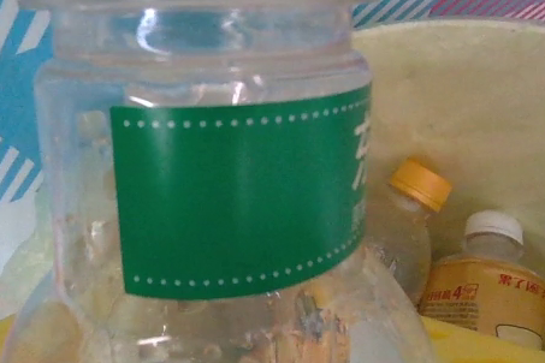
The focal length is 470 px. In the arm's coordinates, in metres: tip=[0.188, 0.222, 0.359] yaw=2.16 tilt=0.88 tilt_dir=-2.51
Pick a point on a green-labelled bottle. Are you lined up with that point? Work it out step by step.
Green-labelled bottle: at (236, 190)
Where the gripper would land if lowered straight down: (232, 334)
Gap right in the picture: about 0.003 m
Gap up in the picture: about 0.017 m
Picture right, in the arm's axes = (cos(yaw), sin(yaw)) = (cos(2.16), sin(2.16)) = (-0.556, 0.831)
Picture up, in the arm's axes = (-sin(yaw), cos(yaw)) = (-0.831, -0.556)
Move = gap right * picture right + gap up * picture up = 0.003 * (-0.556, 0.831) + 0.017 * (-0.831, -0.556) = (-0.016, -0.007) m
New position = tip + move = (0.188, 0.222) + (-0.016, -0.007) = (0.172, 0.215) m
Length of the move = sqrt((-0.016)^2 + (-0.007)^2) = 0.017 m
Lined up (within 0.02 m)? 0.017 < 0.02, so yes
